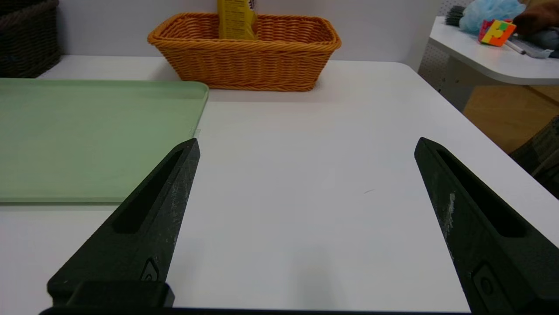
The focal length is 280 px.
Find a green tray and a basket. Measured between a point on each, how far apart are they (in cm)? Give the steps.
Green tray: pixel (90, 131), depth ≈ 36.3 cm
Basket: pixel (276, 62), depth ≈ 43.3 cm
Gap across the image ≈ 26.5 cm
Depth gap = 43.3 − 36.3 = 7.0 cm
Distance = √(gap across the image² + depth gap²) = √(26.5² + 7.0²) = 27.4 cm
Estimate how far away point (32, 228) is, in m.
0.247
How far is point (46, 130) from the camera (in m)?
0.363
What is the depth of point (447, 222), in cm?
9.2
